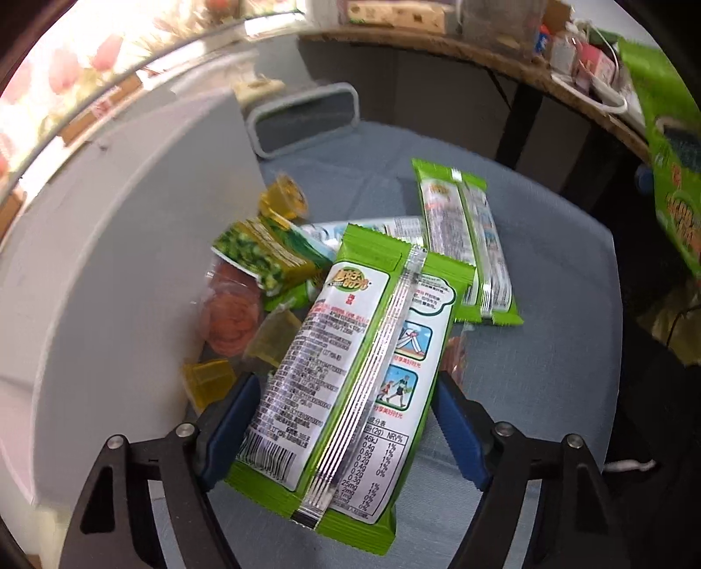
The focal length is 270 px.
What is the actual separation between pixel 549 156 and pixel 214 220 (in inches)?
44.72

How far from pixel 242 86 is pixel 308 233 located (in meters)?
0.247

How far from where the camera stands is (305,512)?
7.2 centimetres

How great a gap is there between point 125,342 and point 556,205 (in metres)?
0.418

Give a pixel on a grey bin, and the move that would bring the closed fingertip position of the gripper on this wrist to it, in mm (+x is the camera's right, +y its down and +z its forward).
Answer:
[307, 118], offset (-44, -247, 127)

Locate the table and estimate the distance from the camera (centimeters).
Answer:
[548, 272], 19.7 centimeters

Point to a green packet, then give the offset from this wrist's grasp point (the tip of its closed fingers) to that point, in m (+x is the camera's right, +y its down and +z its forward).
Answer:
(351,372), offset (0.002, -0.008, -0.031)

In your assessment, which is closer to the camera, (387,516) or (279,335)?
(387,516)

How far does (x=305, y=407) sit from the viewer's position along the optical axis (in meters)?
0.093

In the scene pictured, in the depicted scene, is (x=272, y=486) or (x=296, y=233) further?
(x=296, y=233)

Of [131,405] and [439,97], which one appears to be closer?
[131,405]

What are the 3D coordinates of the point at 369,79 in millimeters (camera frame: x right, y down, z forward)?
(89, -835, 753)

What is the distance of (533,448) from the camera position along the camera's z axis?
59 millimetres

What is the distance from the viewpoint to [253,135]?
0.242 metres

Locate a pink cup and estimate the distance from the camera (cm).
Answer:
(230, 315), 15.9 cm

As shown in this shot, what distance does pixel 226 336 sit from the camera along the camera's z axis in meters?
0.152

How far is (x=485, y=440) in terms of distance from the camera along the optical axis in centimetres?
6.5

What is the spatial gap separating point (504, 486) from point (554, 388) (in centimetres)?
16.2

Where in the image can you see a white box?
(110, 245)

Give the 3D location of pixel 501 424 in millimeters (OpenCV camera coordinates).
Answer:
(50, 39, 69)

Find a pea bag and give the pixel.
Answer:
(259, 256)

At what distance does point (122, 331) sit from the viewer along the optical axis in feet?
0.326

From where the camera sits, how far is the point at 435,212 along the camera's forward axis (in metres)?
0.189
